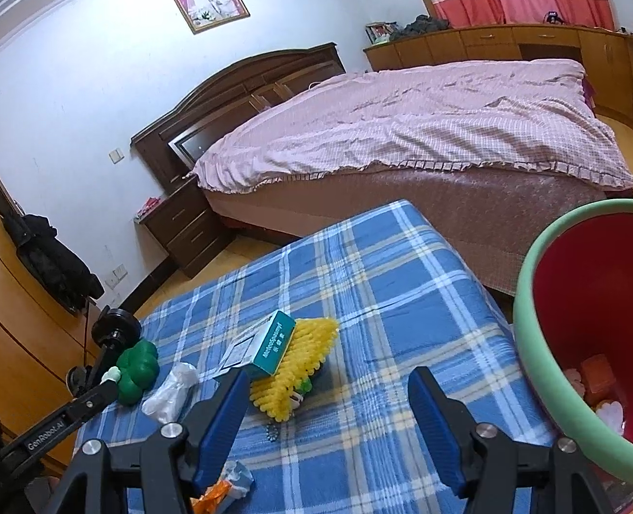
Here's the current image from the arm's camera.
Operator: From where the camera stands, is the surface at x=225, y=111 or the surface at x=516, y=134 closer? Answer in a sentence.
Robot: Comparing the surface at x=225, y=111 and the surface at x=516, y=134, the smaller distance from the camera belongs to the surface at x=516, y=134.
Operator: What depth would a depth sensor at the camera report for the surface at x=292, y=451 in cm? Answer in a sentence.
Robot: The surface at x=292, y=451 appears at a camera distance of 17.6 centimeters.
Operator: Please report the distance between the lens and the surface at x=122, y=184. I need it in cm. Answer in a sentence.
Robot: The surface at x=122, y=184 appears at a camera distance of 167.6 centimeters.
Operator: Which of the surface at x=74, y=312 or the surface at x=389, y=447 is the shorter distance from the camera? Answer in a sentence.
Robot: The nearer to the camera, of the surface at x=74, y=312 and the surface at x=389, y=447, is the surface at x=389, y=447.
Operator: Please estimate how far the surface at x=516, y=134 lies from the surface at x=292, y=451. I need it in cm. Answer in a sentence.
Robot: The distance separating the surface at x=516, y=134 and the surface at x=292, y=451 is roughly 65.6 centimeters.
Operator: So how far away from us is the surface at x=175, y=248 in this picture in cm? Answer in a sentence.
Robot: Seen from the camera, the surface at x=175, y=248 lies at a depth of 168.8 centimeters.
